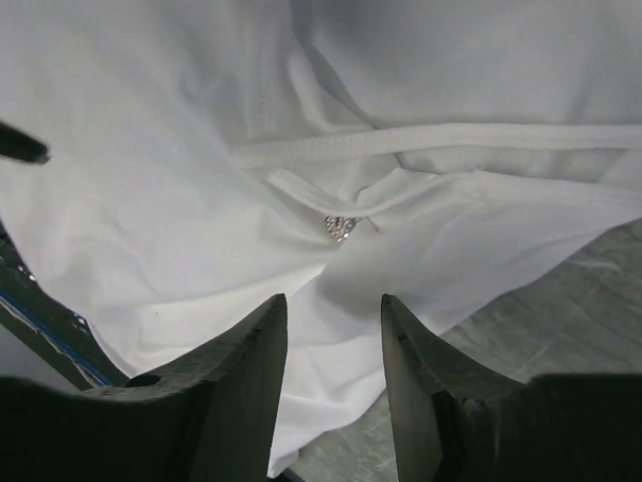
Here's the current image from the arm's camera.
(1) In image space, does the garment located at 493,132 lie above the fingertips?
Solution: Yes.
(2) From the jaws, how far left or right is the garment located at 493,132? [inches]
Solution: 2.0in to the right, approximately.
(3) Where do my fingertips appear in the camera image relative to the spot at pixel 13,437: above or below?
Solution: The fingertips appear above the spot at pixel 13,437 in the camera image.
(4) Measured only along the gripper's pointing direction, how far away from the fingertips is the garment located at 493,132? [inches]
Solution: 1.2in in the pointing direction.
